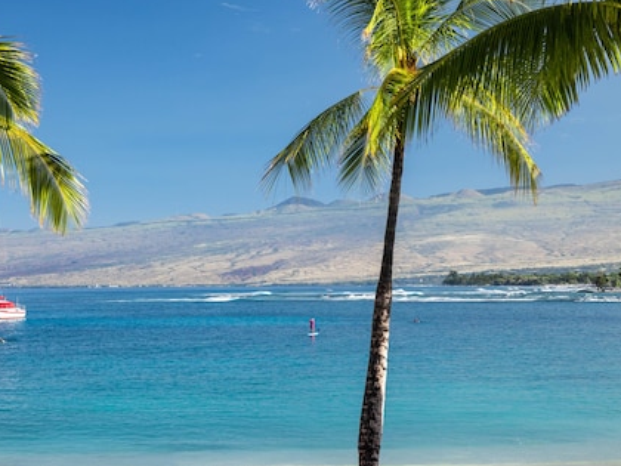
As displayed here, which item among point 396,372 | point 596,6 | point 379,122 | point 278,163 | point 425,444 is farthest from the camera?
point 396,372

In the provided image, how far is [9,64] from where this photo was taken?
8134 mm

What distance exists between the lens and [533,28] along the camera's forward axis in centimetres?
656

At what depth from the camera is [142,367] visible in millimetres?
51581

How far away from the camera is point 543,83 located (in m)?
6.84

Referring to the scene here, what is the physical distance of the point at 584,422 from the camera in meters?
29.7

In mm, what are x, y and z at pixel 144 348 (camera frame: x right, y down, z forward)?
(-12634, 8762, 65952)

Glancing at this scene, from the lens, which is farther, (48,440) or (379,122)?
(48,440)

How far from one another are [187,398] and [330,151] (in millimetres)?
29412

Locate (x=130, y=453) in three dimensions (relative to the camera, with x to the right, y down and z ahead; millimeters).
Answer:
(-5059, 6211, 24355)

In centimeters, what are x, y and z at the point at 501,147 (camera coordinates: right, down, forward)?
(207, -93, 973)

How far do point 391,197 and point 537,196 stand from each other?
6.24 feet

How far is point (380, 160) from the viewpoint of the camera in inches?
409

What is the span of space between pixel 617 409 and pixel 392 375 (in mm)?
15734

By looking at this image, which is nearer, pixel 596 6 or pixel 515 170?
pixel 596 6

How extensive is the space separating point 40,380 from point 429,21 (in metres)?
40.7

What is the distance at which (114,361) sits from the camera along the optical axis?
55.2 m

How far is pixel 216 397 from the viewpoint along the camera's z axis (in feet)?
125

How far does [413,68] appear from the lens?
916 centimetres

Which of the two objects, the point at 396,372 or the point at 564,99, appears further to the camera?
the point at 396,372

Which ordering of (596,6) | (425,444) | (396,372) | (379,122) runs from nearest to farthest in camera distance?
(596,6), (379,122), (425,444), (396,372)

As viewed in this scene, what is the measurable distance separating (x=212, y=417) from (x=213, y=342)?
131 feet

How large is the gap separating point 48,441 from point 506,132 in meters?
21.3
